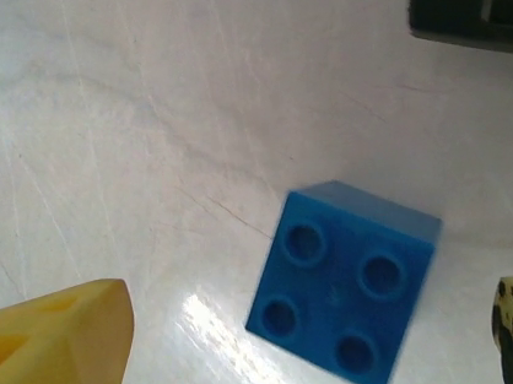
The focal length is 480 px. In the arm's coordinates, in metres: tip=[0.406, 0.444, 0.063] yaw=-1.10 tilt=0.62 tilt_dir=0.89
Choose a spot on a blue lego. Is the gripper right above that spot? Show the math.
Blue lego: at (351, 252)
Spot straight below the gripper: (313, 301)
Gap right in the picture ≈ 0.007 m
Gap up in the picture ≈ 0.010 m
Picture right, in the arm's axes = (cos(yaw), sin(yaw)) = (cos(-1.10), sin(-1.10)) = (0.454, -0.891)
Picture up, in the arm's axes = (-sin(yaw), cos(yaw)) = (0.891, 0.454)
Move = gap right × picture right + gap up × picture up = 0.007 × (0.454, -0.891) + 0.010 × (0.891, 0.454) = (0.012, -0.002) m
Goal = tip + move = (0.406, 0.444) + (0.012, -0.002) = (0.418, 0.442) m
Distance to move = √(0.012² + (-0.002)²) = 0.012 m
Lined up (within 0.02 m)? 0.012 < 0.02, so yes
